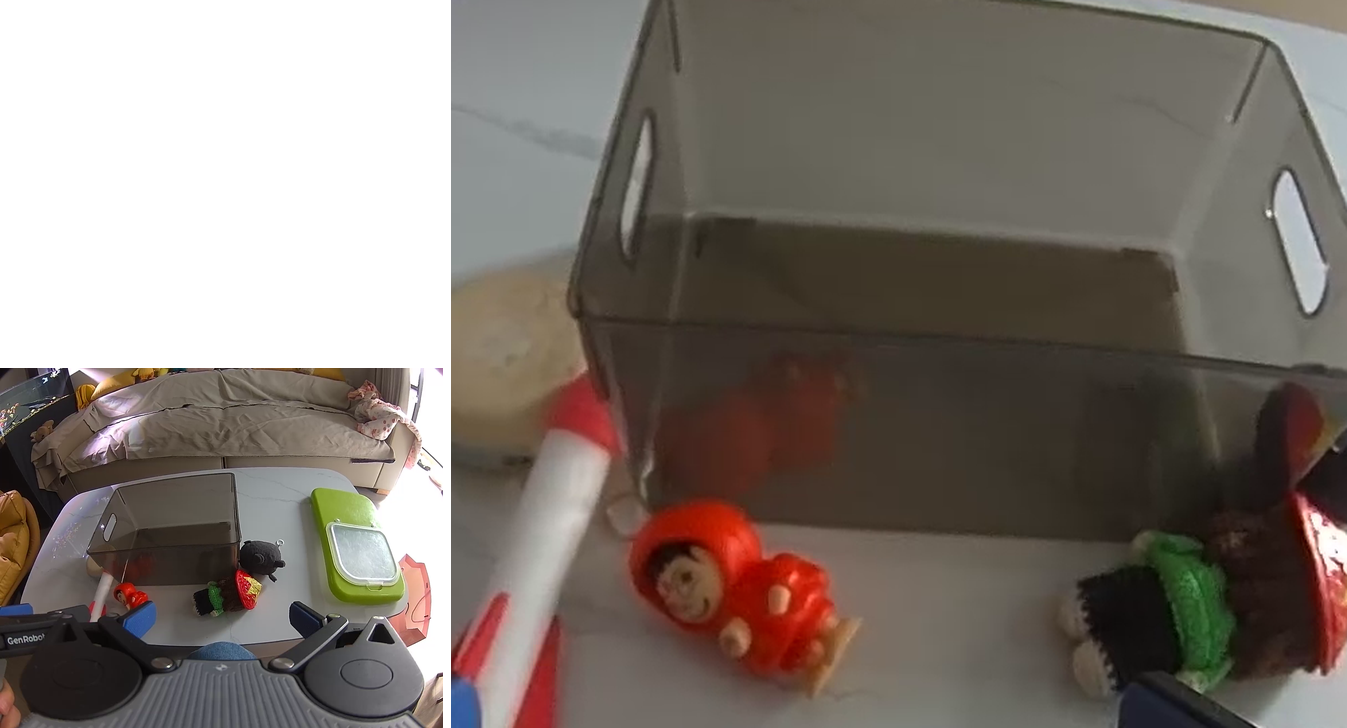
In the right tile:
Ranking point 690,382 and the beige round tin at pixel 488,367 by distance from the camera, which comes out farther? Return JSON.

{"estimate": "beige round tin at pixel 488,367"}

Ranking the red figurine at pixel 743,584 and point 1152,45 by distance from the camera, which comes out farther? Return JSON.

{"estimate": "point 1152,45"}

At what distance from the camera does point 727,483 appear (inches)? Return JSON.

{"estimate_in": 16}

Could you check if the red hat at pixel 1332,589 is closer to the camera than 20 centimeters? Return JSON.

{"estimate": false}

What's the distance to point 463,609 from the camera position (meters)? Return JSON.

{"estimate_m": 0.39}

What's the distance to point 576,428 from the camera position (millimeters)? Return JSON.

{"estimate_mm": 392}

